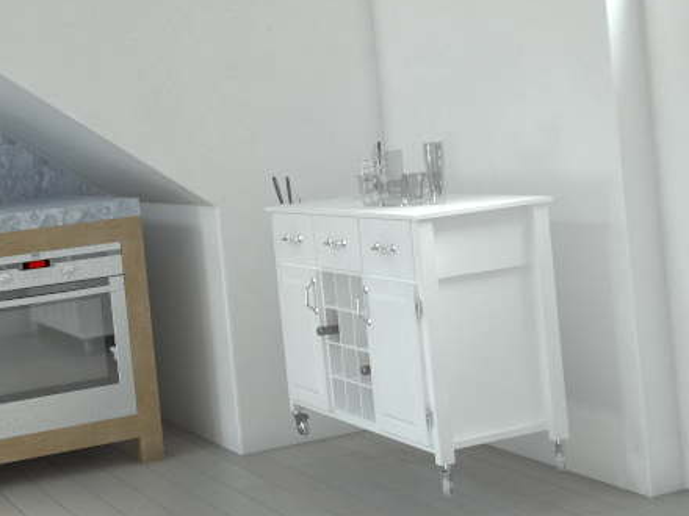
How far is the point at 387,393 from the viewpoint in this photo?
4117 mm

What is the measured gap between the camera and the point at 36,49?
15.3 feet

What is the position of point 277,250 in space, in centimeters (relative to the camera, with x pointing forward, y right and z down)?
(471, -23, -2)

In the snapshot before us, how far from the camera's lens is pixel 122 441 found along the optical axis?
5.45m

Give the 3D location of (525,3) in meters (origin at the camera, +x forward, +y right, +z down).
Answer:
(4.38, 0.57, -0.80)

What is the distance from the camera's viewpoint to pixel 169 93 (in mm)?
4879

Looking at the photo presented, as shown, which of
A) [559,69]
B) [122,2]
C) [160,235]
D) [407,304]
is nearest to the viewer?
[407,304]

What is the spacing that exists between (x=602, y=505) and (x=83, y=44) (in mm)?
2266

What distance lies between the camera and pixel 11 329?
4.83 m

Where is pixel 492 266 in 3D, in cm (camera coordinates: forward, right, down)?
(402, 42, 2)

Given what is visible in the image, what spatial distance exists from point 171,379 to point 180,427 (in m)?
0.20

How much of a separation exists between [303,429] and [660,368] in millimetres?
1243

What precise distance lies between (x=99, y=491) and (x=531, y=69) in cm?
202

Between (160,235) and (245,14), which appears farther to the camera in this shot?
(160,235)

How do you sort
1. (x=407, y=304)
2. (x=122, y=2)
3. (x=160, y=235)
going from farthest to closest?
(x=160, y=235), (x=122, y=2), (x=407, y=304)

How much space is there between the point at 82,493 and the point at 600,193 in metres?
2.00

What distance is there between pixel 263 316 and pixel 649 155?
161cm

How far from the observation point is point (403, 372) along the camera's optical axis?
4015 millimetres

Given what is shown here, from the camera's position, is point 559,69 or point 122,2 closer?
point 559,69

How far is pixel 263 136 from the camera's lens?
16.6 ft

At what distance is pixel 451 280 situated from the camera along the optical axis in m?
3.97

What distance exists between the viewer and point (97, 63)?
187 inches

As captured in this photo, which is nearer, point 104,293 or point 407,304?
point 407,304
